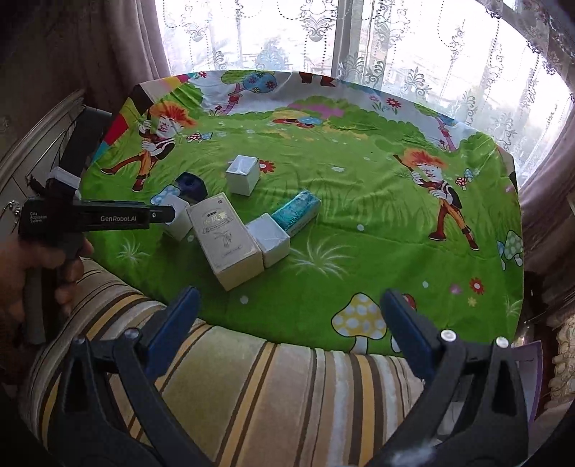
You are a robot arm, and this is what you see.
(1) From the camera's point of view, which is nearer: the spot at <270, 101> or the spot at <283, 354>? Reply in plain English.
Solution: The closer one is the spot at <283, 354>.
(2) The spot at <116, 178> vs the spot at <164, 283>: is the first one farther from the camera? Return a boolean.
Solution: True
(3) I wonder if the spot at <283, 282> is further away from the camera than the spot at <163, 116>. Return a boolean.
Solution: False
(4) the depth at the spot at <384, 334>? Reply in plain English.
Solution: I'd estimate 0.209 m.
(5) How far off is the spot at <163, 116> from the spot at <384, 334>? Reply in plain English.
Solution: The distance is about 0.589 m.
